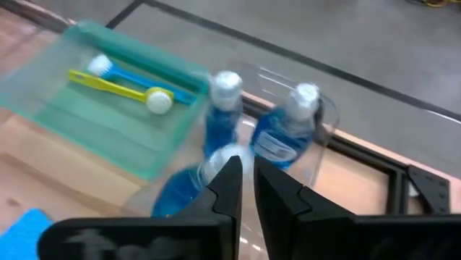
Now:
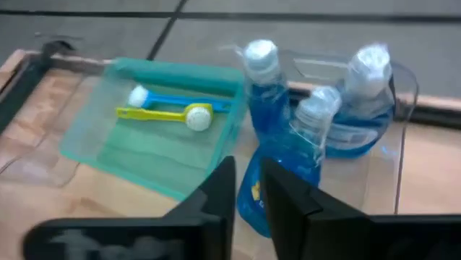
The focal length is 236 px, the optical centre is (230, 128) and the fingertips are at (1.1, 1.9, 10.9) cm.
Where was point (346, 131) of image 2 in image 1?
[275, 144]
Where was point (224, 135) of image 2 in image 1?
[182, 125]
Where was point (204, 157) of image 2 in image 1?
[158, 140]
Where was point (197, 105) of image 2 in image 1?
[160, 89]
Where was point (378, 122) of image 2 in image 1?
[299, 143]
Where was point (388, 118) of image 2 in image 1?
[306, 142]
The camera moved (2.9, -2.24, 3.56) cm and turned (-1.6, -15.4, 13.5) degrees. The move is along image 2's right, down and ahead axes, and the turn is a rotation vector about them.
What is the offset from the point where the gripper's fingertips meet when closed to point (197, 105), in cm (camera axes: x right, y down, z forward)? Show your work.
In image 1: (160, 89)
Lens distortion: small
With the camera's turn undone = (160, 89) rotated by (1.6, 15.4, -13.5) degrees = (217, 94)
Disparity in x = 217 - 197 = 20 px
Pixels from centre = 217 - 230 = -13 px
Depth = (focal length × move right - pixels from centre × move ahead) / disparity = (236 × 2.9 - (-13) × 3.56) / 20 = (684.4 - (-46.28)) / 20 = 730.68 / 20 = 36.5 cm
Right of the camera = (x - centre x) × depth / focal length = (197 - 230) × 36.5 / 236 = -5.1 cm
Down from the camera = (y - centre y) × depth / focal length = (105 - 128) × 36.5 / 236 = -3.6 cm
From the fingertips = (right, down, depth) - fingertips = (-5.1, -3.6, 36.5) - (1.1, 1.9, 10.9) = (-6.2, -5.5, 25.6) cm
Between the fingers? no
